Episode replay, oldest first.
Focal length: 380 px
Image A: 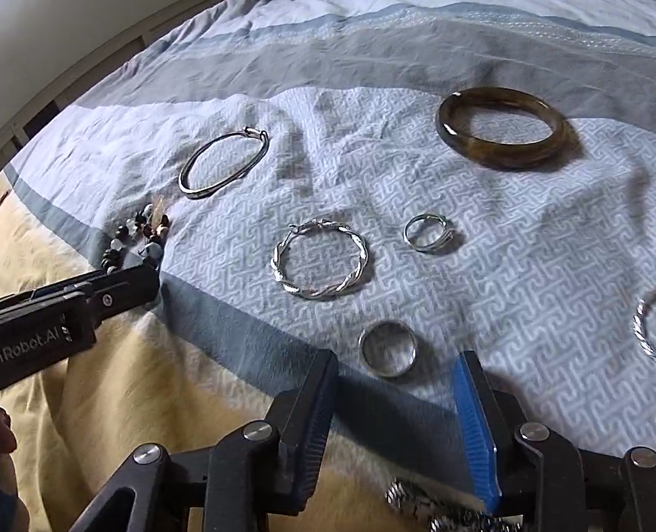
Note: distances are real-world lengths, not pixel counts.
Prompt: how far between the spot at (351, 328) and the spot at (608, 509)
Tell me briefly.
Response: Somewhere around 0.10 metres.

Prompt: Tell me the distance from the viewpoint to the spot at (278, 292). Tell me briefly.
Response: Roughly 0.15 metres from the viewpoint.

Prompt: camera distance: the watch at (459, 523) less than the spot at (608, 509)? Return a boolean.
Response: false

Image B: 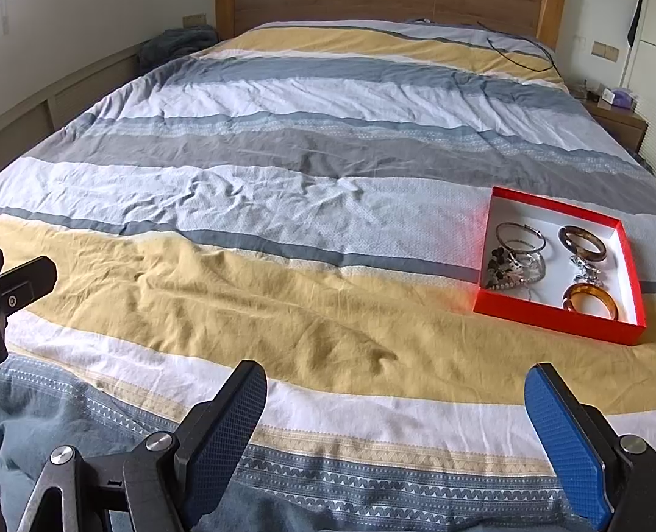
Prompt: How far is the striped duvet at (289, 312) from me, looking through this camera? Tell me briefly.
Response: 0.38 metres, roughly.

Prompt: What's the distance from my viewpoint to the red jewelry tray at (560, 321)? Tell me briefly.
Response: The red jewelry tray at (560, 321) sits about 0.33 metres away.

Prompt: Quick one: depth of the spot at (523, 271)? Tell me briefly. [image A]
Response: About 0.13 metres.

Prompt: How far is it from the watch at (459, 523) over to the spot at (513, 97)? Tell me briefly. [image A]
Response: I get 0.22 metres.

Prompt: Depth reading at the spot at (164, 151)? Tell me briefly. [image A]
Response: 0.28 metres, roughly.

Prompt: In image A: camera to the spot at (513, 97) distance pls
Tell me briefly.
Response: Roughly 0.19 metres.

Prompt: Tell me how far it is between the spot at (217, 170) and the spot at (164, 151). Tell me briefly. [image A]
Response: approx 0.09 metres

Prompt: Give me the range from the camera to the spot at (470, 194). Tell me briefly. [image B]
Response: It's about 0.53 metres away.

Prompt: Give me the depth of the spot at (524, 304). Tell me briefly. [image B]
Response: The camera is 0.34 metres from the spot at (524, 304).

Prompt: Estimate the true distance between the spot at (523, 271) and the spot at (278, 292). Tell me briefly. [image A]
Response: roughly 0.10 metres

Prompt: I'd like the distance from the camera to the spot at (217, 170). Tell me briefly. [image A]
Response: About 0.23 metres from the camera.

